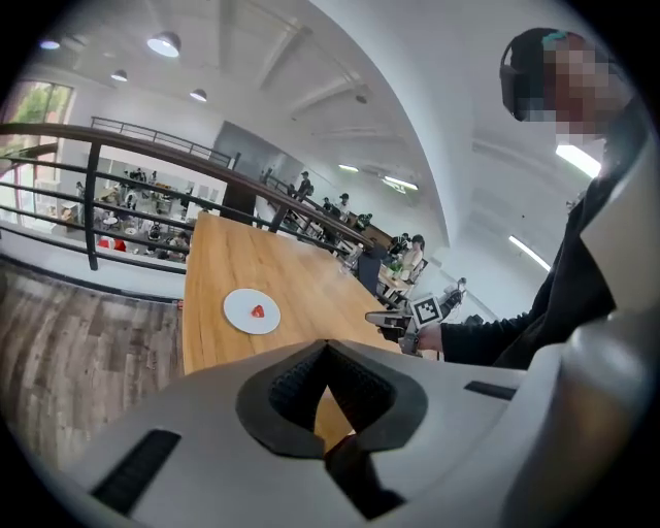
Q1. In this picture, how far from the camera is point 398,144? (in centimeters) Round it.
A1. 268

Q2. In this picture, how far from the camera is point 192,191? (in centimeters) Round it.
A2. 352

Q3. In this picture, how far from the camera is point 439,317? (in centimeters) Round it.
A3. 32

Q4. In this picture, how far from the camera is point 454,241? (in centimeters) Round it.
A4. 340

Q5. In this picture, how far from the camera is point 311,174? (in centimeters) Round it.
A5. 535

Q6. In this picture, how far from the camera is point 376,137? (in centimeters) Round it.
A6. 290

